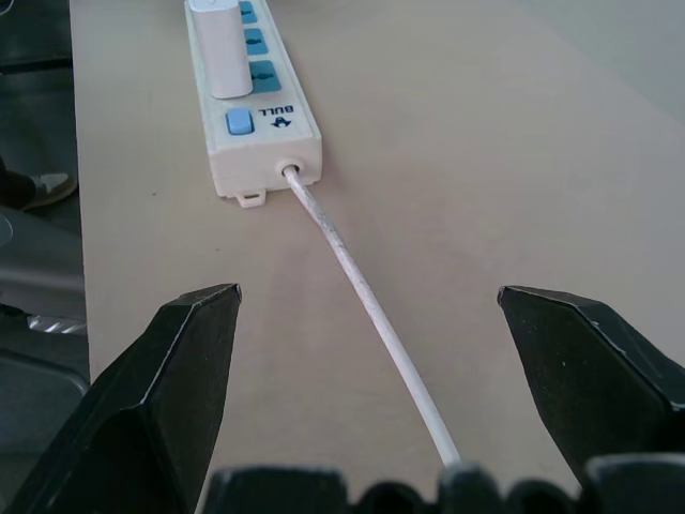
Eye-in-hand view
Q1. please estimate depth for the blue button at (x=240, y=120)
A: 207 mm B: 454 mm
A1. A

Q2. Work out how far the point at (x=177, y=336) is from the camera's viewpoint.
A: 217 mm B: 67 mm C: 121 mm
A2. B

Q3. I'd like to know how much farther the point at (x=79, y=144) is than the point at (x=554, y=339) from where the camera is.
A: 191 mm B: 92 mm
A3. A

Q4. camera to the point at (x=225, y=123) distance pls
A: 92 mm B: 211 mm C: 140 mm
A4. B

Q5. Straight-line distance, the point at (x=225, y=123) to the point at (x=93, y=193)?
A: 98 mm B: 25 mm C: 49 mm
A5. A

